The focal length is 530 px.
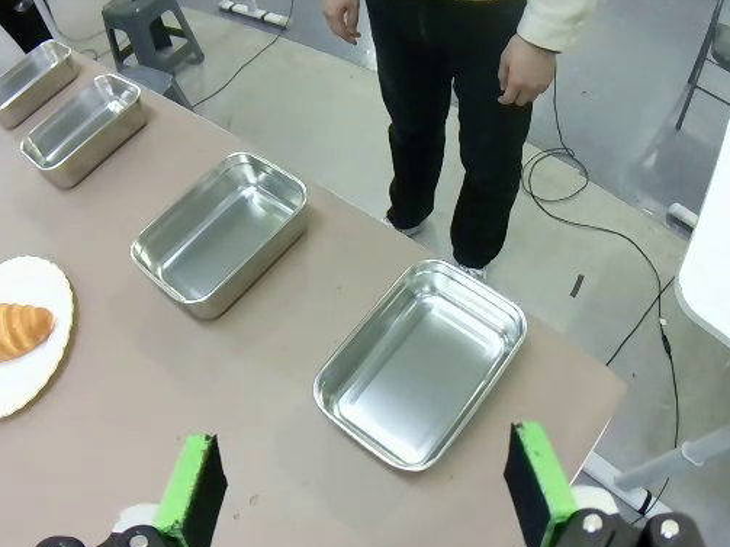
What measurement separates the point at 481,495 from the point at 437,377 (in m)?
0.12

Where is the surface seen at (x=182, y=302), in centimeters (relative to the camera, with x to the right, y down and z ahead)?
(-18.4, 2.8, 50.5)

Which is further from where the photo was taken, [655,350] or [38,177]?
[655,350]

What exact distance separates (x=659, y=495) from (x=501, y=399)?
3.398 ft

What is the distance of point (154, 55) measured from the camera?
2056 mm

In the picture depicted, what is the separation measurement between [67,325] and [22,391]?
93mm

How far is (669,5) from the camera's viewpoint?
2438 mm

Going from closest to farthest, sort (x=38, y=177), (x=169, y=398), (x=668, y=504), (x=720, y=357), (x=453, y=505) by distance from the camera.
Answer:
1. (x=453, y=505)
2. (x=169, y=398)
3. (x=38, y=177)
4. (x=668, y=504)
5. (x=720, y=357)

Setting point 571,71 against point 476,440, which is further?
point 571,71

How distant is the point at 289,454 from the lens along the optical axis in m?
0.46

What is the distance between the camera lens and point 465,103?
3.377 feet

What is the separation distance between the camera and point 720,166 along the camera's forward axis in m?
0.63

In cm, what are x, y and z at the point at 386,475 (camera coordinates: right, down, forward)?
(2.1, 18.1, 44.9)

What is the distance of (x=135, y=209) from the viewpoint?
628 mm

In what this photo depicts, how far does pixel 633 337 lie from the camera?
1440mm

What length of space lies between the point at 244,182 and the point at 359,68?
175.0 centimetres

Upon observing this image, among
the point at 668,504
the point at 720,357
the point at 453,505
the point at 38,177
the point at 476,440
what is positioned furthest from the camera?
the point at 720,357

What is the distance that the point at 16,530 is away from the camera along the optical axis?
42.0 cm

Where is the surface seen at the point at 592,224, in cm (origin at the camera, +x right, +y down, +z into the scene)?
(77.1, -17.1, 166.0)

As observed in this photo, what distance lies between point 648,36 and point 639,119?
737mm

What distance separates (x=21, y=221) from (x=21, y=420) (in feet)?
1.00

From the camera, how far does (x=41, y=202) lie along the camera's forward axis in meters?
0.65

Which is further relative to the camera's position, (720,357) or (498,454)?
(720,357)
